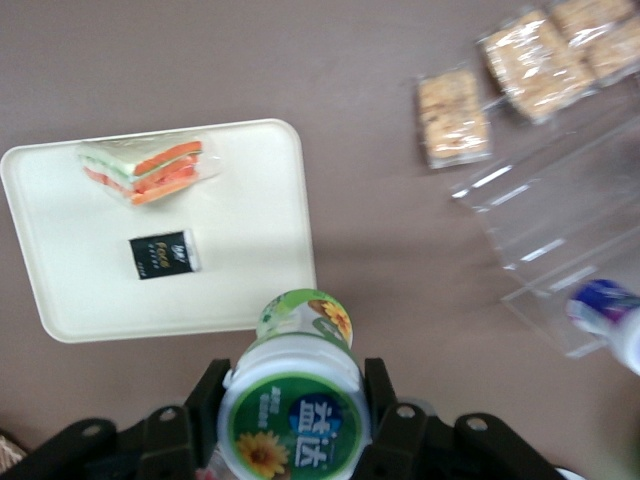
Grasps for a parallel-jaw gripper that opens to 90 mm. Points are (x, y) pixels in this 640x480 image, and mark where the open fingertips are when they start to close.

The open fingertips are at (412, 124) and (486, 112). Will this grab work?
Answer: Yes

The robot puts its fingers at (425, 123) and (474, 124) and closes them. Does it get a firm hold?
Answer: No

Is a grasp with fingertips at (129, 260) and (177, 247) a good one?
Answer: No

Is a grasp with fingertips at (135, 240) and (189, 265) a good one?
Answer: No

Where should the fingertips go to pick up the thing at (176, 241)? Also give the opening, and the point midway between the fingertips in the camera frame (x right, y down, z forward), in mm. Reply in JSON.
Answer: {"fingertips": [[161, 223], [174, 278]], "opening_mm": 75, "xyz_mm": [-204, 15, 503]}

